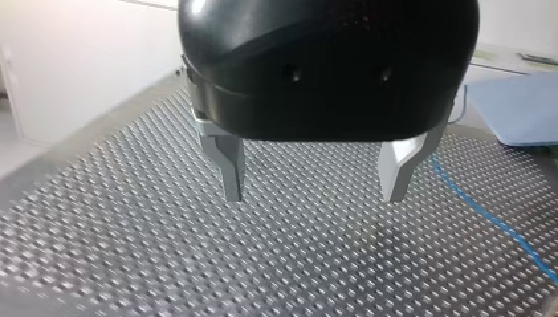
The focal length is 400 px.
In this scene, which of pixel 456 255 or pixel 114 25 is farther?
pixel 114 25

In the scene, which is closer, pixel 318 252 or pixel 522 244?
pixel 318 252

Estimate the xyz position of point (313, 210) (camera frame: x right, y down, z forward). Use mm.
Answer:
(47, 70, 541)

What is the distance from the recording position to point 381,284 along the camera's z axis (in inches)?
17.20

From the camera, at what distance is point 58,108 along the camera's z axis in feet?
5.669

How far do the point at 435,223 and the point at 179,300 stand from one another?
0.352 m

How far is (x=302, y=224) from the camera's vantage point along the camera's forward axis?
512 mm

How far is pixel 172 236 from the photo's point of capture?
46.6cm

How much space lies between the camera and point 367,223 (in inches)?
20.86

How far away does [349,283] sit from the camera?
43.3 cm

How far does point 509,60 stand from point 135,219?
1.258m

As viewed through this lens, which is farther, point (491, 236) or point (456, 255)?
point (491, 236)

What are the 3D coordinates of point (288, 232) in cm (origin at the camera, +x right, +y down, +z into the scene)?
(1.1, 9.2, 49.3)

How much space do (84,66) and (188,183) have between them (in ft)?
4.206

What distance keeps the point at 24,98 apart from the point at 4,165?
31.3 cm

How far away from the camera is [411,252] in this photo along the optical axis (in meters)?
0.492

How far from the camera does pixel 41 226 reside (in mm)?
454
